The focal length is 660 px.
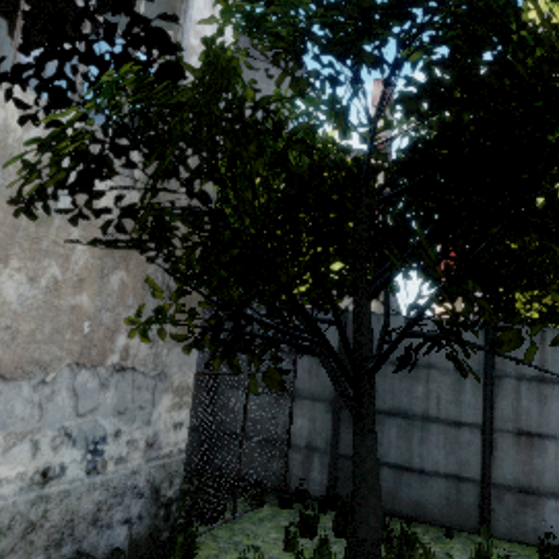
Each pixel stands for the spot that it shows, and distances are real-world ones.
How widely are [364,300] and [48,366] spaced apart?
3419 millimetres

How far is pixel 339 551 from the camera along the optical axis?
1080 cm

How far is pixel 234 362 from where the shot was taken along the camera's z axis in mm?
6138

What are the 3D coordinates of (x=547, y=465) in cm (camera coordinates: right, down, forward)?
(467, 312, 1206)

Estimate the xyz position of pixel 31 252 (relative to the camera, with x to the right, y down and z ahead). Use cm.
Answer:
(-255, -32, 683)

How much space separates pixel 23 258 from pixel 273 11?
3526 mm

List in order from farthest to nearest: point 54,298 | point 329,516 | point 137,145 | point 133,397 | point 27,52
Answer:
point 329,516
point 133,397
point 54,298
point 137,145
point 27,52

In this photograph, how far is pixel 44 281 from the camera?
7.03 metres

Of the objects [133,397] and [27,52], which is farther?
[133,397]

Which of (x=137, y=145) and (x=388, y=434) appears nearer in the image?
(x=137, y=145)

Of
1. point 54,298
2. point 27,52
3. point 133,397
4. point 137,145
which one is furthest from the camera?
point 133,397

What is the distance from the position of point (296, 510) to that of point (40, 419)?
273 inches

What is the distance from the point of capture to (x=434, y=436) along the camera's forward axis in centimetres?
1286

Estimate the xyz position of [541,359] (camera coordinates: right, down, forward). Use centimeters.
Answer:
(470, 135, 1215)

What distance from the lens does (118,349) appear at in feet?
27.2

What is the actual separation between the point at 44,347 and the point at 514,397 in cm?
859

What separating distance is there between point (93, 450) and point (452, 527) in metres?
7.44

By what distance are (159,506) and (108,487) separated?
128 centimetres

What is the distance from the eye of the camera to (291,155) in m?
10.1

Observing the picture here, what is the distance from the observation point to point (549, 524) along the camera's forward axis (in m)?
12.0

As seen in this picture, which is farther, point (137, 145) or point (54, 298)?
point (54, 298)

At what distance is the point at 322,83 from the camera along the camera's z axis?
5.75 meters

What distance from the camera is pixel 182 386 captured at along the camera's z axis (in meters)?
9.73
